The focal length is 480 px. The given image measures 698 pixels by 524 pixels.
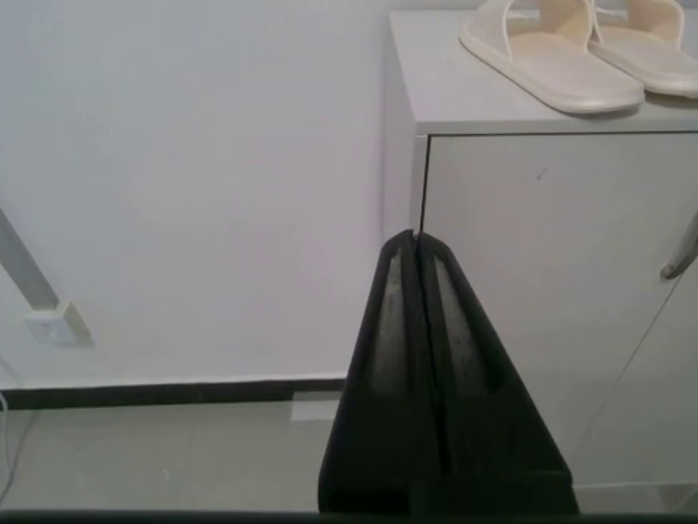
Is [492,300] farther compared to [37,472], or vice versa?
[37,472]

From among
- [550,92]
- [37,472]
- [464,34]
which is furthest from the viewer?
[37,472]

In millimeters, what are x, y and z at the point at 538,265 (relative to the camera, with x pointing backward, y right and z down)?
(-441, 180, 4)

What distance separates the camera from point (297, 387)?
3.426 ft

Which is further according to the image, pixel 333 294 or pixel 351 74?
pixel 333 294

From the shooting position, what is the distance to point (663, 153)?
0.370 m

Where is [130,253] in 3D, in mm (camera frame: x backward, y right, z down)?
(-806, -366, -13)

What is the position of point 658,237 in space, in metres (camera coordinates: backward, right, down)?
(-0.428, 0.290, -0.023)

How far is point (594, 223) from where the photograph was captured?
16.23 inches

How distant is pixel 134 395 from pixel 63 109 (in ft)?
2.065

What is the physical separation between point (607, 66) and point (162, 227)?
0.658 m

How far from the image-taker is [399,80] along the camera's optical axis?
439mm

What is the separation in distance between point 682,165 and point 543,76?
0.141 metres

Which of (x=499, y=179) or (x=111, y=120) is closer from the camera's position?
(x=499, y=179)

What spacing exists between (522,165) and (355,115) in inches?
13.47

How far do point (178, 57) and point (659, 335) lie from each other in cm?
68.0

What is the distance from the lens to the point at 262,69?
0.629 meters

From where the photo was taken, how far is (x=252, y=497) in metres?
0.943

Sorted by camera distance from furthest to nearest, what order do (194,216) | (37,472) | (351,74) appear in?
(37,472) → (194,216) → (351,74)

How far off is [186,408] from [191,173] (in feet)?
1.925

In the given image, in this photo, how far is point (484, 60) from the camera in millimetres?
433

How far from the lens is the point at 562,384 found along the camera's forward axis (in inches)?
22.89

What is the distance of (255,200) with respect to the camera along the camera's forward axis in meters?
0.746
